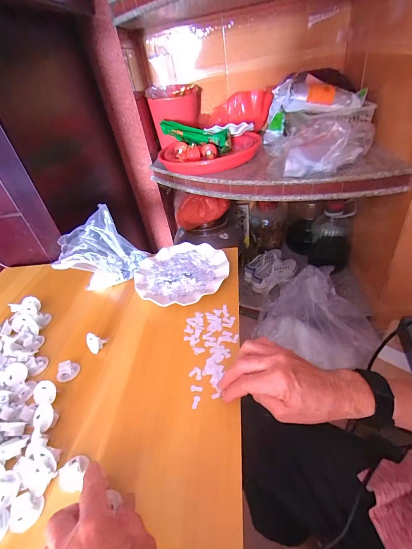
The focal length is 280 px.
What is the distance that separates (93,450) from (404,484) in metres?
0.38

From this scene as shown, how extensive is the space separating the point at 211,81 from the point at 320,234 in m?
0.77

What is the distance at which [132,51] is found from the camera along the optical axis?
40.21 inches

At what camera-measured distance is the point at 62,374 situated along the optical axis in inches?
16.39

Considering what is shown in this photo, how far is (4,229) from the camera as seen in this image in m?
0.67

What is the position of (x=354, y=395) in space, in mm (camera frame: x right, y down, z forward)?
(160, 130, 302)

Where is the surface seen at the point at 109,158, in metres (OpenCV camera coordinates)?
(-0.376, -0.451, 1.090)

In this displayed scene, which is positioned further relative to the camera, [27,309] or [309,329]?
[309,329]

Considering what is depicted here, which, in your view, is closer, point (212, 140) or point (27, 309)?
point (27, 309)

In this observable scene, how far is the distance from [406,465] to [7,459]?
508 millimetres

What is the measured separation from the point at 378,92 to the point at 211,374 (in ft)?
2.92

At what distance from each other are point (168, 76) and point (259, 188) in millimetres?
697

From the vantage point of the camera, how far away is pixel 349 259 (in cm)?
118.1

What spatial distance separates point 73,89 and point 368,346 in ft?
4.13

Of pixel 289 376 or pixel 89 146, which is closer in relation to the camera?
pixel 289 376

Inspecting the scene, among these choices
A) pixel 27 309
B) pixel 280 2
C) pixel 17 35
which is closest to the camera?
pixel 27 309

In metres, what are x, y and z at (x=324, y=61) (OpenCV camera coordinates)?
(0.504, -0.900, 1.181)

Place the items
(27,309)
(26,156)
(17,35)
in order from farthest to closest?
(26,156) > (17,35) > (27,309)

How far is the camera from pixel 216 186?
0.87 meters

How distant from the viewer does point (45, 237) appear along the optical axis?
2.215ft

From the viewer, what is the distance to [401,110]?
2.609ft

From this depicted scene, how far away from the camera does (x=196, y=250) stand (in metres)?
0.61

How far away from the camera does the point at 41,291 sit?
1.875 ft
